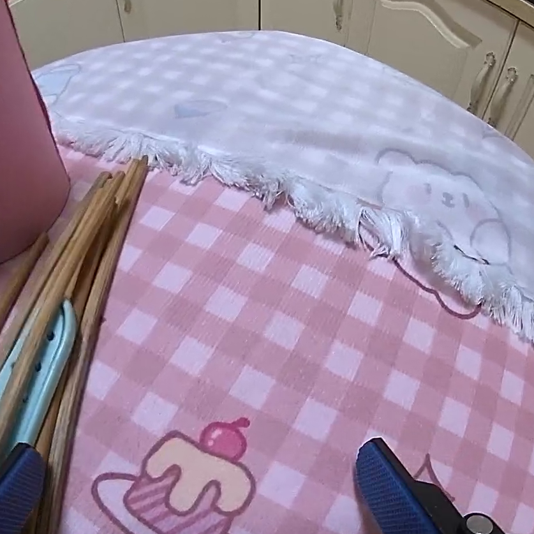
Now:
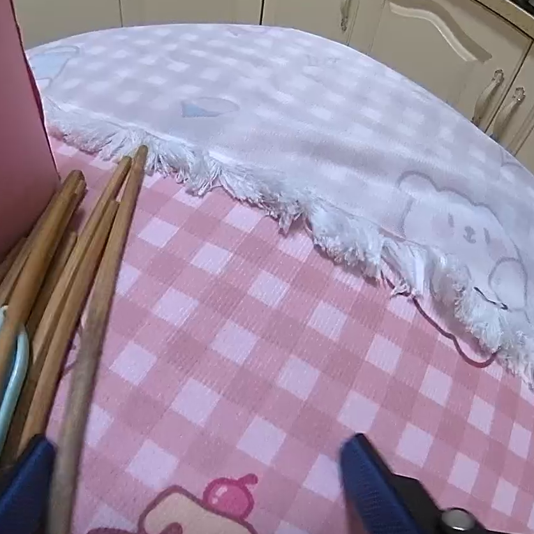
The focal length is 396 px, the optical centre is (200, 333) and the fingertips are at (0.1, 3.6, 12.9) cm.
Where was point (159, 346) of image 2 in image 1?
[159, 310]
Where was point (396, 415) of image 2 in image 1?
[381, 362]
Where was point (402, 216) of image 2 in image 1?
[380, 188]
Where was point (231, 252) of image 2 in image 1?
[221, 229]
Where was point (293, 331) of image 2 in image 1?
[277, 291]
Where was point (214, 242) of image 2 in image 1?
[206, 222]
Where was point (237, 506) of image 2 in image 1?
[231, 448]
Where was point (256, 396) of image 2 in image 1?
[246, 347]
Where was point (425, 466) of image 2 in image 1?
[413, 409]
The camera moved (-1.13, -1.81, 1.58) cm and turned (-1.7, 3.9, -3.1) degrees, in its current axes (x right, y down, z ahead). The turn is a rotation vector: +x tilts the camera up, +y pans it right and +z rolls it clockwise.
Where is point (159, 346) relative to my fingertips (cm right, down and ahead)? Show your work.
Match in image 1: (159, 310)
Lens distortion: small
With the camera's turn undone = (159, 310) rotated by (1.7, -3.9, 3.1) degrees = (133, 295)
Shift in y = 295 − 346 = -51 px
Pixels from centre = 295 − 333 = -38 px
Depth = (focal length × move down − pixels from centre × move ahead) / shift = (396 × (-1.81) − (-38) × 1.58) / (-51) = (-716.76 − (-60.04)) / (-51) = -656.72 / (-51) = 12.9 cm
Right of the camera = (x − centre x) × depth / focal length = (159 − 200) × 12.9 / 396 = -1.3 cm
Down from the camera = (y − centre y) × depth / focal length = (346 − 333) × 12.9 / 396 = 0.4 cm
From the fingertips = (right, down, depth) − fingertips = (-1.3, 0.4, 12.9) − (0.1, 3.6, 12.9) = (-1.4, -3.2, 0.0) cm
Between the fingers? no
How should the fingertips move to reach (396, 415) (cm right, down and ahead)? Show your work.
Match in image 1: (381, 362)
Lens distortion: too large to triangulate
Depth by eye ≈ 12.1 cm
Right of the camera ≈ 6.7 cm
Down from the camera ≈ 2.8 cm
From the fingertips = (right, down, depth) − fingertips = (6.7, 2.8, 12.1) − (0.1, 3.6, 12.9) = (6.6, -0.8, -0.8) cm
Between the fingers? no
